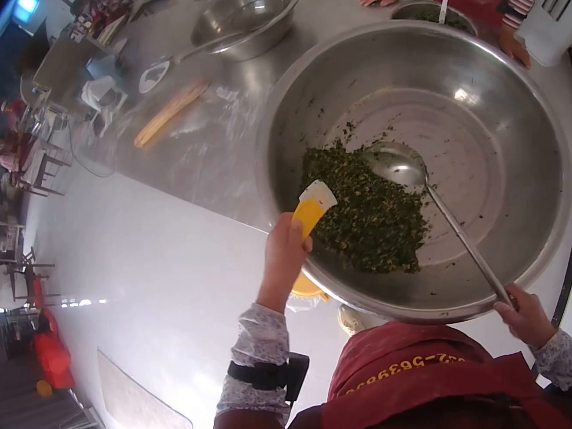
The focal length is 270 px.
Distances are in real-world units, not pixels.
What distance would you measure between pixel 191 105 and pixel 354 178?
62.3 cm

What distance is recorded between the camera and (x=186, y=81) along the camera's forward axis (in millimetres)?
895

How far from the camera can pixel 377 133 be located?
625mm

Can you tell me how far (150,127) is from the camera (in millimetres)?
831

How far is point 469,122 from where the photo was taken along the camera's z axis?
1.778ft

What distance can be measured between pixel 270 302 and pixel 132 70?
1.46 m

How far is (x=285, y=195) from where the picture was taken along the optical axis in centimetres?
50.8

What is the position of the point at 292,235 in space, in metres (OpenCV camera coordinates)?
(0.009, 0.028, 0.361)

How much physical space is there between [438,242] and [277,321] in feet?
1.41

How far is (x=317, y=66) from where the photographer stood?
1.698 feet

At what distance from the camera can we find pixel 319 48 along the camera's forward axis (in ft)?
1.64

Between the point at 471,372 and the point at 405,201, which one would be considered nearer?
the point at 471,372

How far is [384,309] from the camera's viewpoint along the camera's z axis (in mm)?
394

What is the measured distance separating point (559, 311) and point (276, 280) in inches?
49.90

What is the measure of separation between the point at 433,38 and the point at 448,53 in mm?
54

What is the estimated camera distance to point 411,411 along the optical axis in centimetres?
16.1

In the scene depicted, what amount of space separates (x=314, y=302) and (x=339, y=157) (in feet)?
1.81

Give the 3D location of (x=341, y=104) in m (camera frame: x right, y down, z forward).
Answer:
(0.132, -0.285, 0.637)

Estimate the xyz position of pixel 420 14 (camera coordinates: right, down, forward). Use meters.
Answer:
(0.374, -0.651, 0.589)
